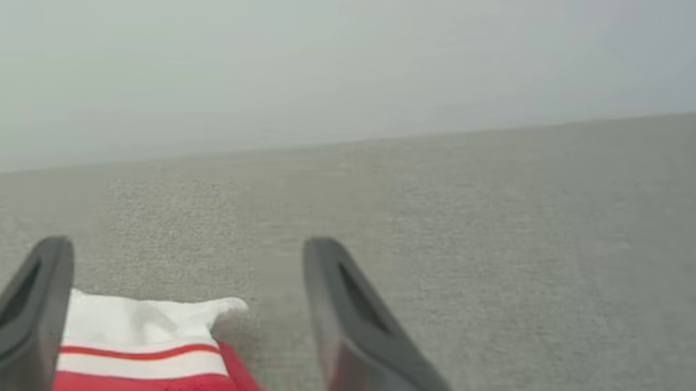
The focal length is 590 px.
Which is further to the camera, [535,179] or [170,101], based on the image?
[170,101]

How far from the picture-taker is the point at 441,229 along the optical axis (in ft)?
1.152

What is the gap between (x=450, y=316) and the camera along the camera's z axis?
296 millimetres

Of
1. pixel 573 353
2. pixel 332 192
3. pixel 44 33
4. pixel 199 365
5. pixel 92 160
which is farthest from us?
pixel 92 160

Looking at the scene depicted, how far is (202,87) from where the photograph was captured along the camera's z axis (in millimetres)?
584

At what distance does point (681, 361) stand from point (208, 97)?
0.449m

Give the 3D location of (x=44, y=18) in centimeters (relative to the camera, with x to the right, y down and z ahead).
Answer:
(-29.6, -18.1, 53.5)

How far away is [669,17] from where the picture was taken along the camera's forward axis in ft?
1.876

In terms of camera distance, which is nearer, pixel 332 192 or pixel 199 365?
pixel 199 365

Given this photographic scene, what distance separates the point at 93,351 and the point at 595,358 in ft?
0.687

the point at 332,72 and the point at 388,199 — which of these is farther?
the point at 332,72

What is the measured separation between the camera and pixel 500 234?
0.347 meters

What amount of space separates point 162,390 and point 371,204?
0.208 metres

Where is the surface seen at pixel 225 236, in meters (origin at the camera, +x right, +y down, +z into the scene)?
(-0.073, 0.025, 0.351)

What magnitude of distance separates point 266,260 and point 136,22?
0.336m

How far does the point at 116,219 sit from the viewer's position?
375 millimetres

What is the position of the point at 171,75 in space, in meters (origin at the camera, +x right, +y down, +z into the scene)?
(-0.175, -0.123, 0.575)

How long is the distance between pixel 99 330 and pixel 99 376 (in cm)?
2.9

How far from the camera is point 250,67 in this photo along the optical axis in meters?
0.576

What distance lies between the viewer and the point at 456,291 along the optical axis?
310 mm

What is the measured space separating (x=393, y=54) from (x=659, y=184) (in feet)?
0.866

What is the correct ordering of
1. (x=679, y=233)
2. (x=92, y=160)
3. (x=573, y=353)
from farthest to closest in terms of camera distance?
(x=92, y=160) > (x=679, y=233) > (x=573, y=353)

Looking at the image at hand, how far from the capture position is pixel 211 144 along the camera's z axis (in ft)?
2.033
